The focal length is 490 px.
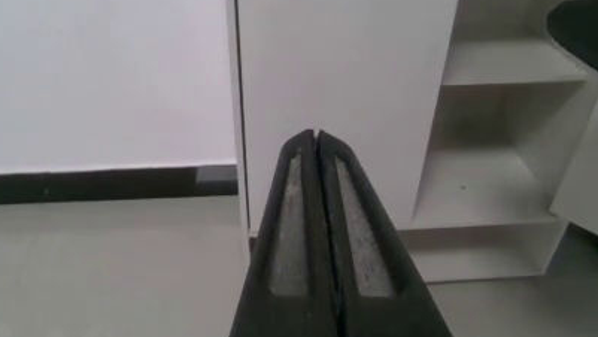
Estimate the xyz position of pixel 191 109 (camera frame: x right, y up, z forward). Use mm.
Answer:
(-217, 117, 946)

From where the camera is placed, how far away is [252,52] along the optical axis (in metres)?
0.594

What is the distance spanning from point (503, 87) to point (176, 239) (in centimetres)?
72.6

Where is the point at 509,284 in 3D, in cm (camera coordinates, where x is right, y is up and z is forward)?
(39.9, -22.1, 93.9)

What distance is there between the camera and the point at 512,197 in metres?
0.883

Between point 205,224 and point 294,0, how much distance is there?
56.1 centimetres

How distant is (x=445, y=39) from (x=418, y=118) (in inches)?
4.60

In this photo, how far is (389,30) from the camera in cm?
60.6

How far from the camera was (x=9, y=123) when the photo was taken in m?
0.908

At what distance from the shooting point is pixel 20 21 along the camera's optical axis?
0.812 metres

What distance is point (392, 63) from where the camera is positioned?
2.074 ft

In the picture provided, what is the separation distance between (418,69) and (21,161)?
80.0 cm

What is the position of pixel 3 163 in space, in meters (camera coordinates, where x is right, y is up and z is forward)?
(-0.610, 0.011, 0.952)

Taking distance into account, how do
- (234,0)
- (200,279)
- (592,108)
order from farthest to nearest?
(200,279), (592,108), (234,0)

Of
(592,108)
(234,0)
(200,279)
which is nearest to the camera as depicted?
(234,0)

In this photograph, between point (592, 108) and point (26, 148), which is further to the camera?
point (26, 148)

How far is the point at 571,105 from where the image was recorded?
789 mm

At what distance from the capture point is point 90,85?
891 millimetres

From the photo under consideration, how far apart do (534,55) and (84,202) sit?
918 millimetres

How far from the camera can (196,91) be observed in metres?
0.924

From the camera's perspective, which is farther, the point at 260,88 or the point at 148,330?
the point at 148,330

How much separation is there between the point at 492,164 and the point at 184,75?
2.015 ft
